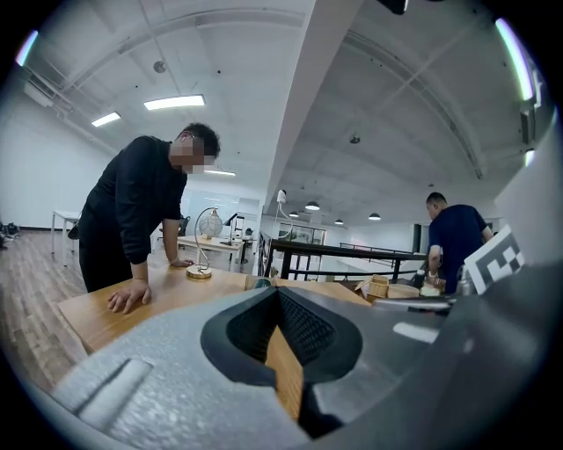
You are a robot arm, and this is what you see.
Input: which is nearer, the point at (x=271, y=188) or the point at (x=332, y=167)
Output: The point at (x=271, y=188).
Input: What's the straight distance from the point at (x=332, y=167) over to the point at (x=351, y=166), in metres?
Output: 0.60 m.
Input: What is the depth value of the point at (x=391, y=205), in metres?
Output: 4.88 m.
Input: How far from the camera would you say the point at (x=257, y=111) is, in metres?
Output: 2.46 m.
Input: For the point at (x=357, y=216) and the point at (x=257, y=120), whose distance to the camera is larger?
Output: The point at (x=357, y=216).
